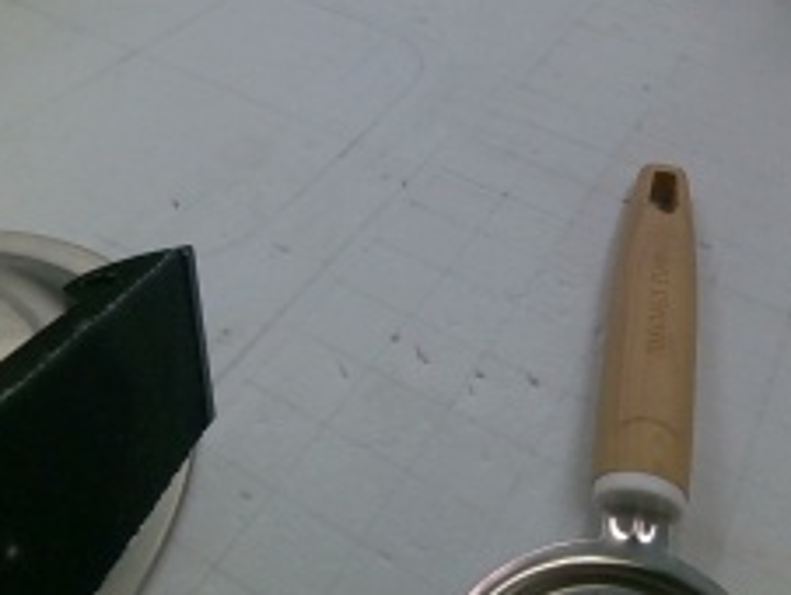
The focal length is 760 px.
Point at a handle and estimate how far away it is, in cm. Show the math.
Location: (645, 414)
Opposite edges: (607, 338), (695, 342)
Size in the image = √((695 - 607)² + (342 - 338)²) = 88 px
Real size ≈ 2.2 cm
Depth = focal length · real size / size in the image = 760 · 2.2 / 88 = 19.0 cm
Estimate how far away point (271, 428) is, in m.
0.183
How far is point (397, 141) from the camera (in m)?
0.264
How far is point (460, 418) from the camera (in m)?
0.190
